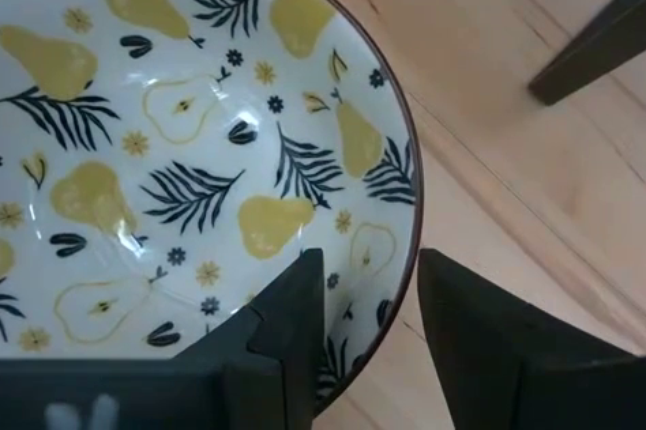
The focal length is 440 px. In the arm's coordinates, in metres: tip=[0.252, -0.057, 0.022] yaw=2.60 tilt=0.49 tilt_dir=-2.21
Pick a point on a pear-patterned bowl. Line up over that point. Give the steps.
Pear-patterned bowl: pixel (138, 159)
Spot straight below the gripper: (371, 263)
Gap right in the picture ≈ -0.066 m
Gap up in the picture ≈ 0.029 m
Picture right, in the arm's axes = (cos(yaw), sin(yaw)) = (cos(2.60), sin(2.60)) = (-0.857, 0.516)
Picture up, in the arm's axes = (-sin(yaw), cos(yaw)) = (-0.516, -0.857)
Move = gap right × picture right + gap up × picture up = -0.066 × (-0.857, 0.516) + 0.029 × (-0.516, -0.857) = (0.042, -0.059) m
Goal = tip + move = (0.252, -0.057) + (0.042, -0.059) = (0.294, -0.116) m
Distance to move = √(0.042² + (-0.059)²) = 0.072 m
Lined up already (within 0.02 m)? 0.072 ≥ 0.02, so no
